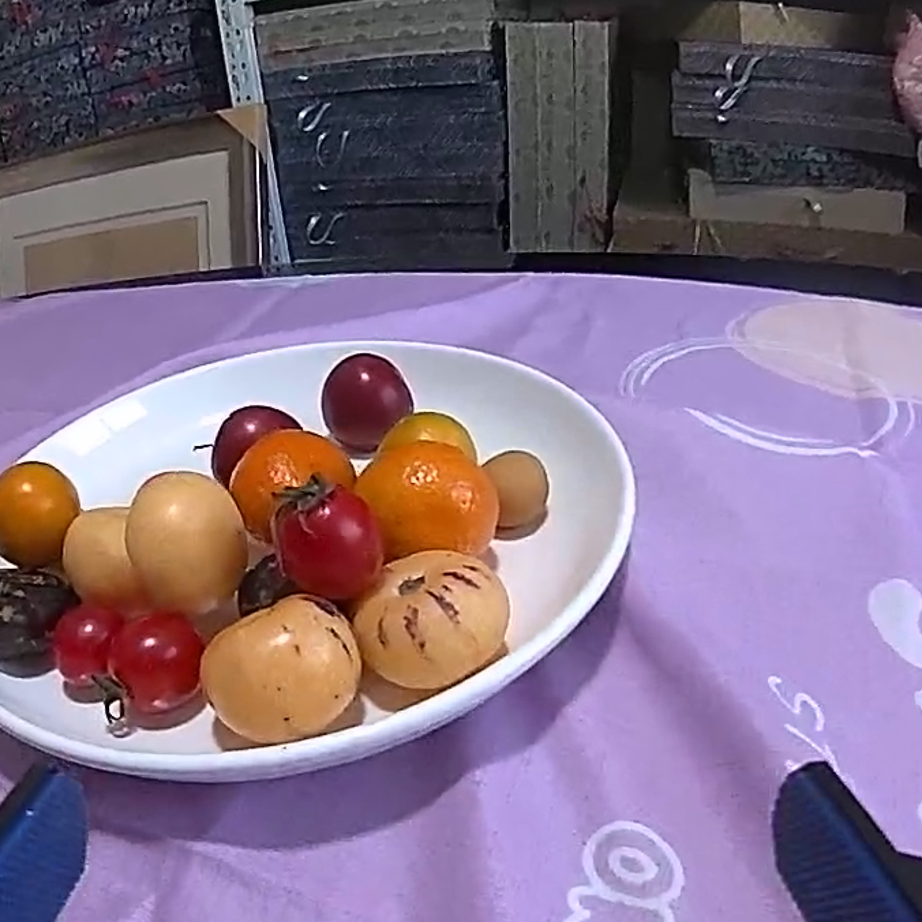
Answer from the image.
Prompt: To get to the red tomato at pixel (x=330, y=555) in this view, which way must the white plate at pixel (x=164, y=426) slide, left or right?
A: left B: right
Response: B

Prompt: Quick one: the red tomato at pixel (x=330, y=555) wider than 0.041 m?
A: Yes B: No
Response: B

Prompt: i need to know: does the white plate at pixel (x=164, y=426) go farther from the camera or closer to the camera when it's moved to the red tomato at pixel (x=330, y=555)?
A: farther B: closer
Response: B

